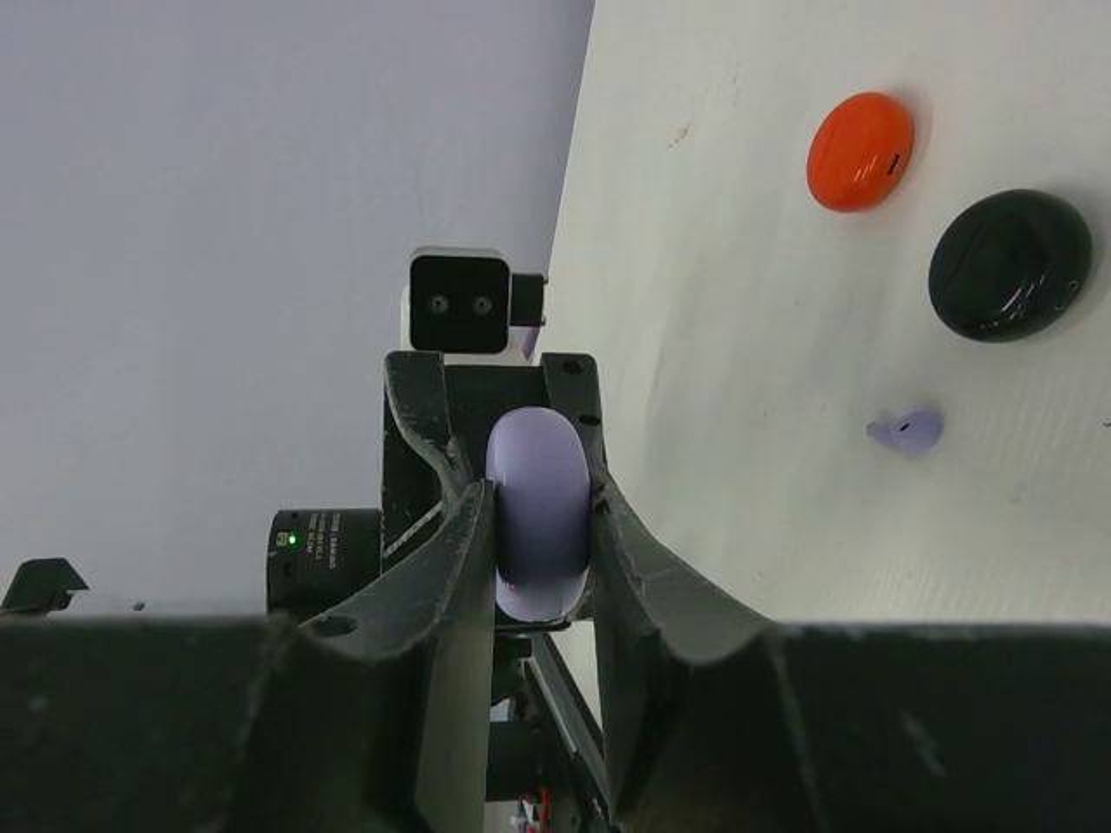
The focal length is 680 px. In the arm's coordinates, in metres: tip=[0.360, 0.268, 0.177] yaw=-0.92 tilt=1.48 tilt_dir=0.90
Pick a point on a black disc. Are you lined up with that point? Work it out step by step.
Black disc: at (1012, 259)
Where the gripper would land if it went straight down: (1063, 551)
Error right in the picture ≈ 0.026 m, after correcting for the viewing angle (in raw pixels, the point is left of the landing spot)
Error up in the picture ≈ 0.083 m
Picture right, in the arm's axes = (cos(yaw), sin(yaw)) = (cos(-0.92), sin(-0.92)) = (0.606, -0.796)
Picture up, in the arm's axes = (-sin(yaw), cos(yaw)) = (0.796, 0.606)
Move = error right * picture right + error up * picture up = 0.026 * (0.606, -0.796) + 0.083 * (0.796, 0.606) = (0.082, 0.030) m
Goal = tip + move = (0.360, 0.268) + (0.082, 0.030) = (0.442, 0.298) m
Length of the move = sqrt(0.082^2 + 0.030^2) = 0.087 m
Lined up (within 0.02 m)? 0.087 >= 0.02, so no
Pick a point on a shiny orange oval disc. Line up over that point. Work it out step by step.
Shiny orange oval disc: at (861, 146)
Where the gripper would land if it went straight down: (1063, 551)
Error right in the picture ≈ -0.015 m
Error up in the picture ≈ 0.169 m
Picture right, in the arm's axes = (cos(yaw), sin(yaw)) = (cos(-0.92), sin(-0.92)) = (0.606, -0.796)
Picture up, in the arm's axes = (-sin(yaw), cos(yaw)) = (0.796, 0.606)
Move = error right * picture right + error up * picture up = -0.015 * (0.606, -0.796) + 0.169 * (0.796, 0.606) = (0.125, 0.114) m
Goal = tip + move = (0.360, 0.268) + (0.125, 0.114) = (0.485, 0.382) m
Length of the move = sqrt(0.125^2 + 0.114^2) = 0.169 m
Lined up to begin with (within 0.02 m)? 0.169 >= 0.02, so no
